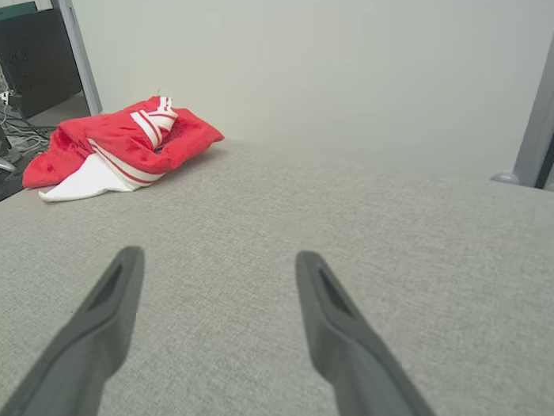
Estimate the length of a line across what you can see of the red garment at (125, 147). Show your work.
Real size ~ 23.3 cm
Endpoints: (23, 176), (208, 124)
Size in the image = sqrt((208 - 23)**2 + (176 - 124)**2) = 192 px
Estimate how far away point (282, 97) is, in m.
0.730
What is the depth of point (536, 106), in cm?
50.4
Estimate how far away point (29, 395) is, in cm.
6.4
